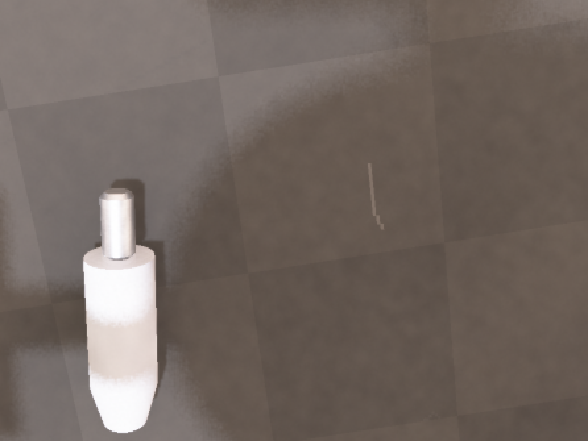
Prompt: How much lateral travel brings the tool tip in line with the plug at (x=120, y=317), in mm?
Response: left: 25mm

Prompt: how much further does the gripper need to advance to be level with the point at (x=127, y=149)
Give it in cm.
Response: approx. 1.5cm

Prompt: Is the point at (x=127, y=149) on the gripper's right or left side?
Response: left

